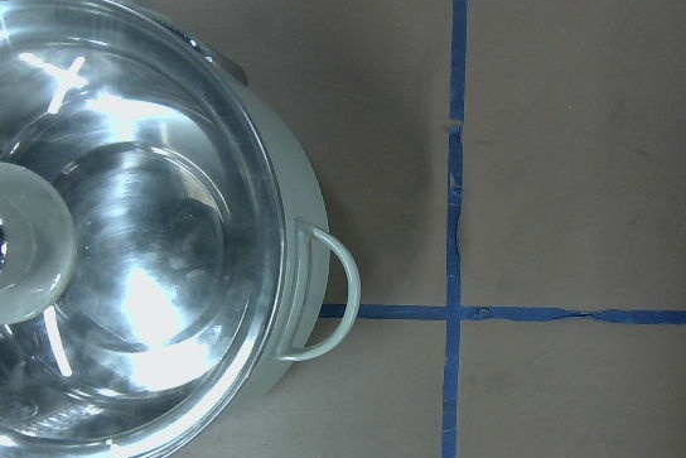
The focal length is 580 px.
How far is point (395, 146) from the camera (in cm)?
40.4
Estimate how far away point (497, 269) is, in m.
0.407
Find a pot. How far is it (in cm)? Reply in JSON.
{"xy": [167, 242], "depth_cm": 35.7}
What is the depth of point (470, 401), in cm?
41.3
